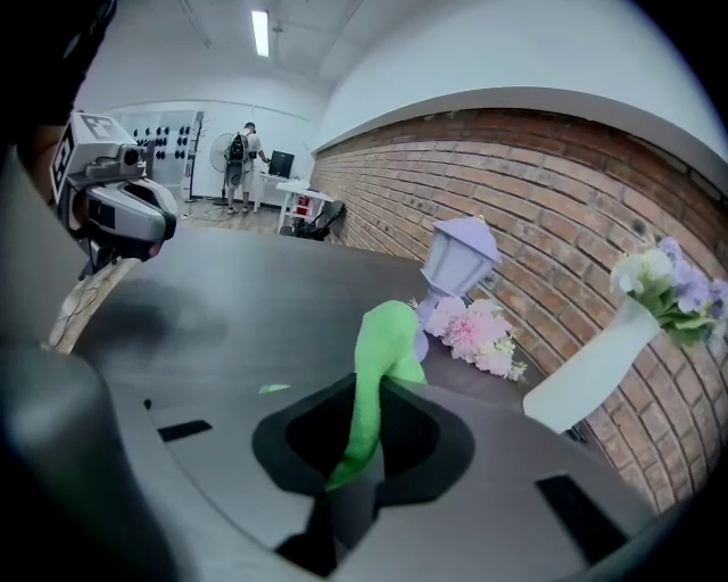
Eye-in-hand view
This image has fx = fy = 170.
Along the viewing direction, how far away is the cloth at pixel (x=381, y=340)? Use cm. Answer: around 10.8 cm
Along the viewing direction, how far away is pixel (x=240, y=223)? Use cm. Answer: around 224.3 cm
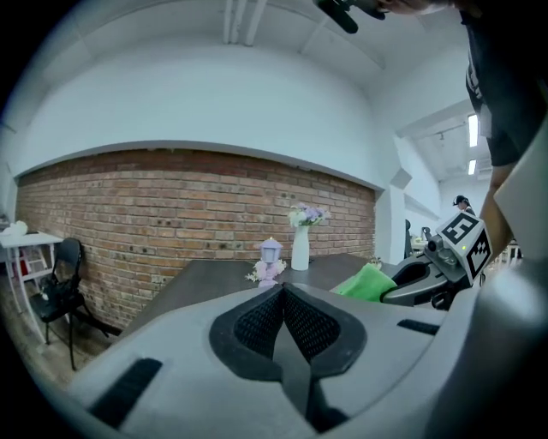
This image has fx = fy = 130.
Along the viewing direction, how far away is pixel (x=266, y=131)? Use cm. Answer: around 72.0 cm
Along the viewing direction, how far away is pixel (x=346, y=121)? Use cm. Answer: around 99.8 cm
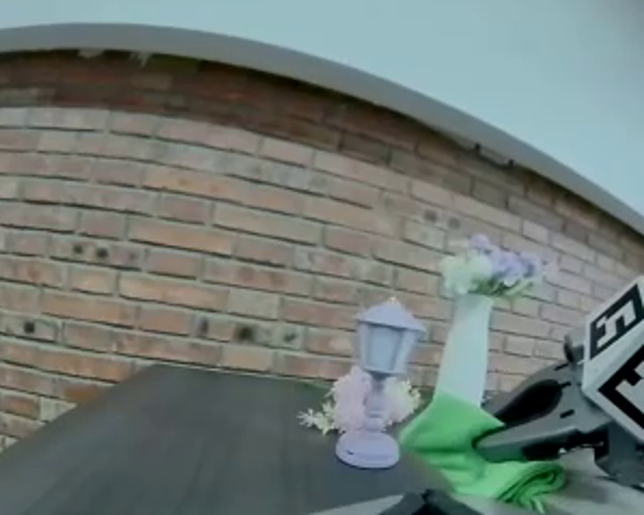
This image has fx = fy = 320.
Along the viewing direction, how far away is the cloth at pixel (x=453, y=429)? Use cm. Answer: around 24.6 cm
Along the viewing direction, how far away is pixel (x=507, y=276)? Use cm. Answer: around 51.4 cm
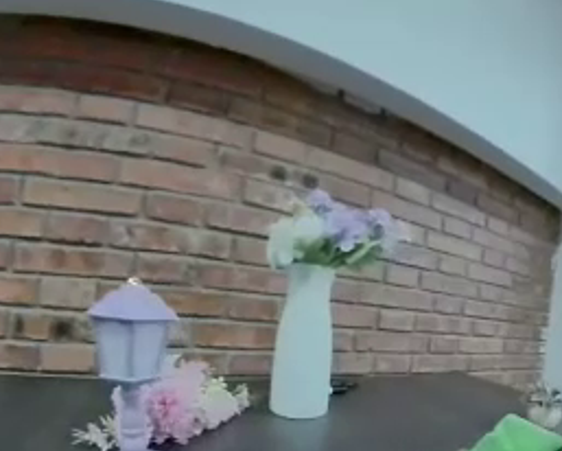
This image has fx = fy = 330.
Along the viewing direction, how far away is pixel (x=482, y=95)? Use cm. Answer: around 80.9 cm
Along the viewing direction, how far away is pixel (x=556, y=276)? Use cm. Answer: around 100.5 cm
